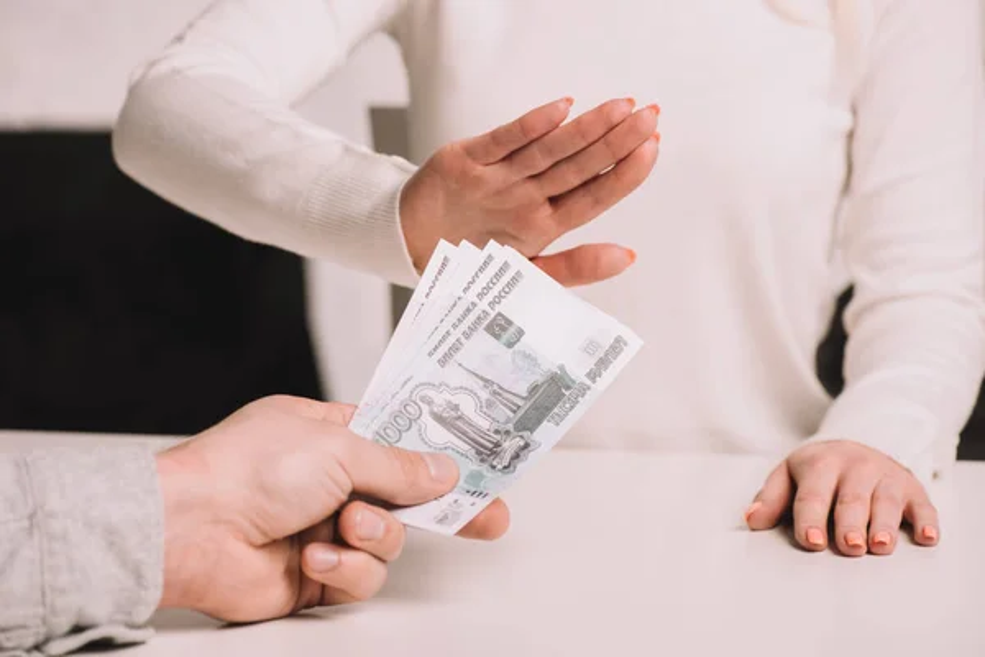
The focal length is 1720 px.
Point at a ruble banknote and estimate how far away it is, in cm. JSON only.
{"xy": [488, 373], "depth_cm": 69.9}
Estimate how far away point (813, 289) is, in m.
1.041
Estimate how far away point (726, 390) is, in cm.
103.2
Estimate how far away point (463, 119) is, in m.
1.019
